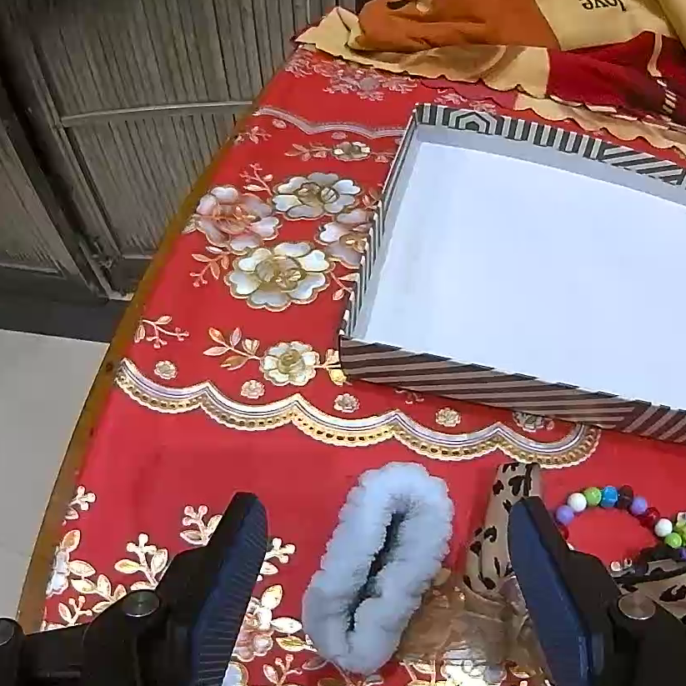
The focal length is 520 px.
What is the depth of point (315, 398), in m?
0.263
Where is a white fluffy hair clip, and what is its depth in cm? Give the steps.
Location: (384, 553)
Edges: (329, 540), (426, 588)
Size in the image = sqrt((426 - 329)^2 + (588 - 540)^2) = 108 px
True size ≈ 4.0 cm
Depth = focal length * true size / size in the image = 520 * 4.0 / 108 = 19.3 cm
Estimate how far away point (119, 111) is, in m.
0.819
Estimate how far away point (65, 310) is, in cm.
129.8
